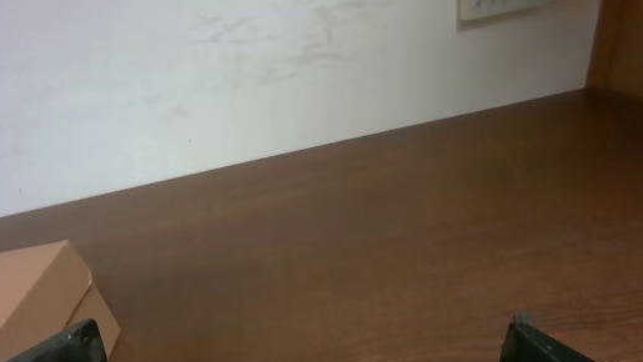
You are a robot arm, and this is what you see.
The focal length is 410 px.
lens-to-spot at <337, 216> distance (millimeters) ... 454
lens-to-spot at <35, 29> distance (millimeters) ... 502
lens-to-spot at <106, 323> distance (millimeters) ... 324
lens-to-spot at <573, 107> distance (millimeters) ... 622
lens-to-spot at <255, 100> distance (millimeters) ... 596
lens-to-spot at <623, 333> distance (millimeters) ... 276
